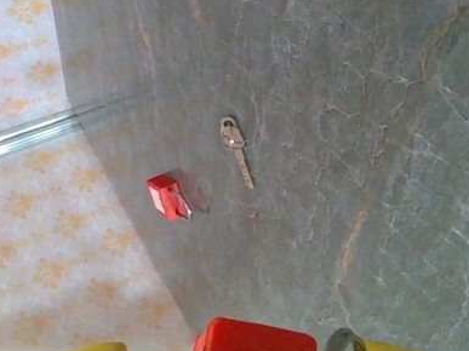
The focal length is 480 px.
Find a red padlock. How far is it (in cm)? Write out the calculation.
Location: (167, 199)
Endpoints: (156, 175), (178, 218)
Apparent span = sqrt((178 - 156)**2 + (218 - 175)**2) = 48 px
Actual span ~ 5.3 cm
Distance from the camera = focal length * actual span / apparent span = 480 * 5.3 / 48 = 53.0 cm
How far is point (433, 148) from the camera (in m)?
0.18
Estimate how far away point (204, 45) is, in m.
0.31
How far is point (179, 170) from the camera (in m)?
0.46
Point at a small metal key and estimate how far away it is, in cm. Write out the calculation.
Location: (232, 136)
Endpoints: (224, 117), (252, 188)
Apparent span = sqrt((252 - 224)**2 + (188 - 117)**2) = 76 px
Actual span ~ 5.3 cm
Distance from the camera = focal length * actual span / apparent span = 480 * 5.3 / 76 = 33.5 cm
